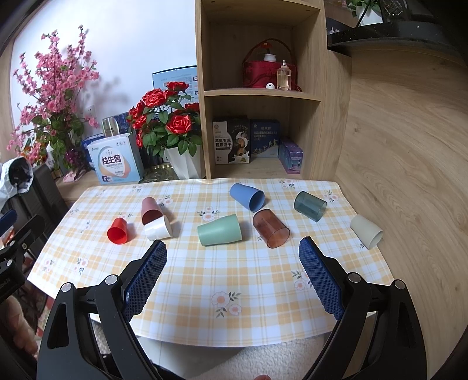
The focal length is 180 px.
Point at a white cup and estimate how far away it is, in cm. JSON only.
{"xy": [156, 230], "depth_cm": 45.1}
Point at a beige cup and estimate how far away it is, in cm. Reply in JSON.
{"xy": [369, 232], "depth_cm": 39.4}
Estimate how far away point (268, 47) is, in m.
0.589
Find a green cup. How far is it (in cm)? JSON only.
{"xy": [223, 230], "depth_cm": 43.8}
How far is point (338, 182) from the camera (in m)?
0.669
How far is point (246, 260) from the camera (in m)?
0.427
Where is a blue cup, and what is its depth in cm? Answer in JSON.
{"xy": [249, 197], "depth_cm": 53.9}
